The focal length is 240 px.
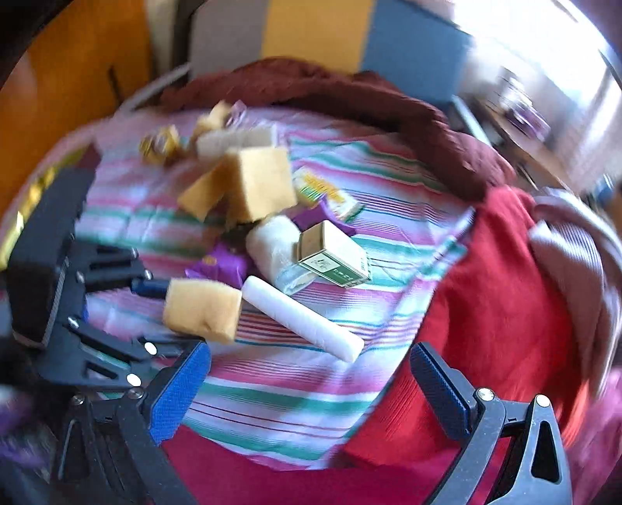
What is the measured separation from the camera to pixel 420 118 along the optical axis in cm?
29.5

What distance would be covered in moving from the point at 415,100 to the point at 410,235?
232mm

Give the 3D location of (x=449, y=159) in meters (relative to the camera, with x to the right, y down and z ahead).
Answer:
(0.204, -0.165, 0.277)

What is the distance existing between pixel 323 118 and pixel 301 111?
51 mm

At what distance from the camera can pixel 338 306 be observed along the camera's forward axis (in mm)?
228

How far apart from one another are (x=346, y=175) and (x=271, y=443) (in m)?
0.33

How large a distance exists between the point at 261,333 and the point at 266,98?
1.373 feet

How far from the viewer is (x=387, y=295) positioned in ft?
0.78

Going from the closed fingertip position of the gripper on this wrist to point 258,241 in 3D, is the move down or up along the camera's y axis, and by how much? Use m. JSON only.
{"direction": "up", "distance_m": 0.064}

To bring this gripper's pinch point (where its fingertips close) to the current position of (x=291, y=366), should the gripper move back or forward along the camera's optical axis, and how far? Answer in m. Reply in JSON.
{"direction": "forward", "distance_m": 0.069}

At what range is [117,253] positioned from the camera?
15.7 cm

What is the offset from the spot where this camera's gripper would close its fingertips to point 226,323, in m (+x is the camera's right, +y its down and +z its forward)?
(-0.059, -0.002, 0.026)

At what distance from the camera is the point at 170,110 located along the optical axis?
36.2 cm

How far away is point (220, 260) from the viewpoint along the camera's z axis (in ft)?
0.67

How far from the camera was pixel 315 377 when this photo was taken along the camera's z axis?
195mm

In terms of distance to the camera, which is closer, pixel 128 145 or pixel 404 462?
pixel 404 462

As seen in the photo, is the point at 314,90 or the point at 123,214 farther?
the point at 314,90

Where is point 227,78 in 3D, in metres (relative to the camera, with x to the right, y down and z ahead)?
(-0.159, -0.372, 0.324)

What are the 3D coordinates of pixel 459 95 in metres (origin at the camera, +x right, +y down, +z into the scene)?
(0.700, -0.831, 0.721)

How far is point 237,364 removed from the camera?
7.65 inches

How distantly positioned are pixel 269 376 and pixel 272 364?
11 millimetres

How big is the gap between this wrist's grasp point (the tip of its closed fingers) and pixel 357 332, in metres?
0.10

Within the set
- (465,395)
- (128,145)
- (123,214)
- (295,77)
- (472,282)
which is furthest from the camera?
(295,77)

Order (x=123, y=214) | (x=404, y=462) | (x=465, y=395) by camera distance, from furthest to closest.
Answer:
(x=123, y=214)
(x=404, y=462)
(x=465, y=395)

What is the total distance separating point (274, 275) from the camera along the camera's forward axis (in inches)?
7.98

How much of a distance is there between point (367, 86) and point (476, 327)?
0.40 meters

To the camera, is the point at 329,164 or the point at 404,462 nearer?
the point at 404,462
